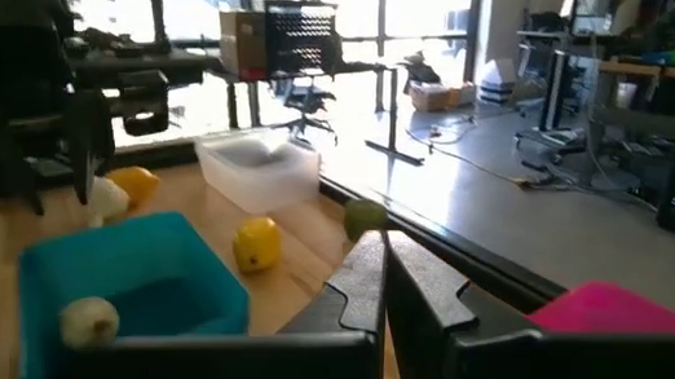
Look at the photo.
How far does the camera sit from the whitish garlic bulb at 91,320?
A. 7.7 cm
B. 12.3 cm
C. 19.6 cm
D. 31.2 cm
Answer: D
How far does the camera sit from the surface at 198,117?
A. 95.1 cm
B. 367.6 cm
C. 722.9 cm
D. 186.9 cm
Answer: B
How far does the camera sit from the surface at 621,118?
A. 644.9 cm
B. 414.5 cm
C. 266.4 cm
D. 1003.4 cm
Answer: C
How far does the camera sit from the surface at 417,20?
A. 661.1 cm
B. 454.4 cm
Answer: B
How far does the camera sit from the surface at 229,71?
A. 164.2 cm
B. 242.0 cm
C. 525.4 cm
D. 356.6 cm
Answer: B
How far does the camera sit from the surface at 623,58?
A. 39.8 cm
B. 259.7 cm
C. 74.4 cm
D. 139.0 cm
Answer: B
